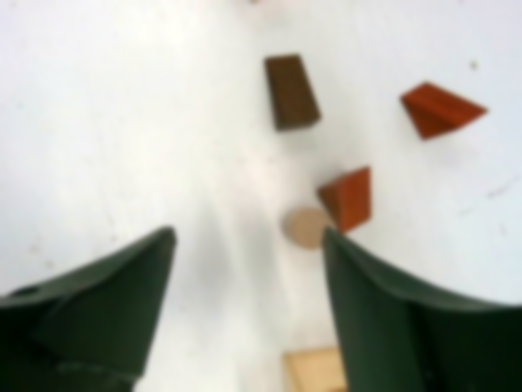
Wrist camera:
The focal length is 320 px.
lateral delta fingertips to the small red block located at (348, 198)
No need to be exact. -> For the small red block located at (348, 198): 0.07 meters right.
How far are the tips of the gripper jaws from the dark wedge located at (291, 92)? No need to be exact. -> It measures 0.13 meters.
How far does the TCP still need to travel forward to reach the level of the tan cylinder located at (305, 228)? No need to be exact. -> 0.04 meters more.
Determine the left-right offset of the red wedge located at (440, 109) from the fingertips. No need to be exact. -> Roughly 0.14 meters right.
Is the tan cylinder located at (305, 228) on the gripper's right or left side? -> For the tan cylinder located at (305, 228), it's right.
